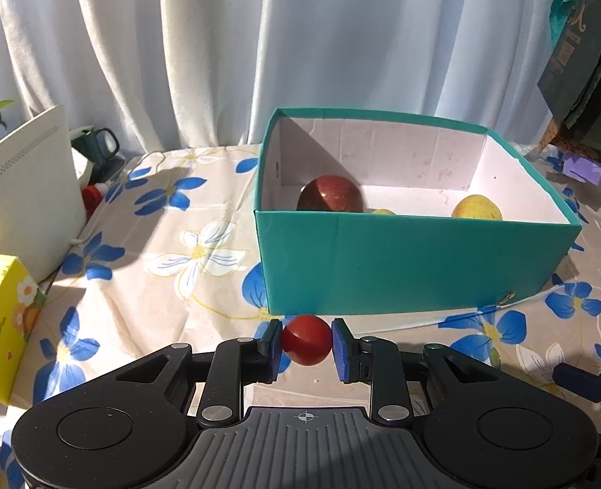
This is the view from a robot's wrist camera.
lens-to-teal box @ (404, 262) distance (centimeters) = 20.0
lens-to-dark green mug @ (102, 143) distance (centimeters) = 44.3
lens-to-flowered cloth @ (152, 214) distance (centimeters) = 35.7
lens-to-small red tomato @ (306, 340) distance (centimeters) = 12.7
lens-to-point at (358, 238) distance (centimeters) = 18.6
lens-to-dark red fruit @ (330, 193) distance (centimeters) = 27.0
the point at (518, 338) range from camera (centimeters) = 22.1
